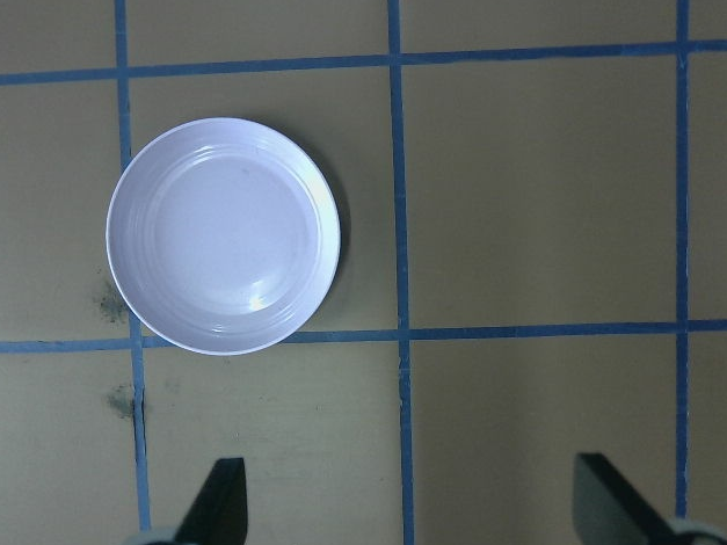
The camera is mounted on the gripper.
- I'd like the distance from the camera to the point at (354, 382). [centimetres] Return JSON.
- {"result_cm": 48.1}
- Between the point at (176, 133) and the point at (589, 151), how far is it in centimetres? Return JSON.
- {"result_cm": 35.3}
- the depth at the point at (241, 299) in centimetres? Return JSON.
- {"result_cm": 47.9}
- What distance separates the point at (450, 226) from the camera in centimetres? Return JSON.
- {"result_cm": 47.1}
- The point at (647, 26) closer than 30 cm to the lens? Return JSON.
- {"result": false}
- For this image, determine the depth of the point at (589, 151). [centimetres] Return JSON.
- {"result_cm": 46.2}
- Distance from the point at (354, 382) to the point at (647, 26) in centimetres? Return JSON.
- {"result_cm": 40.0}
